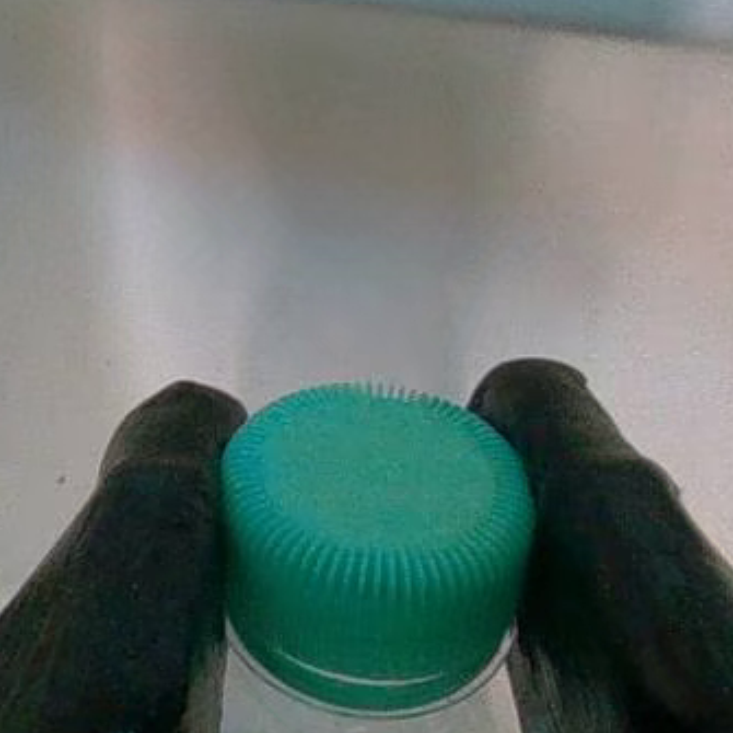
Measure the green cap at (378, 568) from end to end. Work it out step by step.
Real size ≈ 3.2 cm
Edge pixels: (378, 388), (378, 712)
Size in the image = 712 − 388 = 324 px
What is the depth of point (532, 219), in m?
0.167
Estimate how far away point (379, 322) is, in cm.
20.0
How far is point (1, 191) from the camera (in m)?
0.215
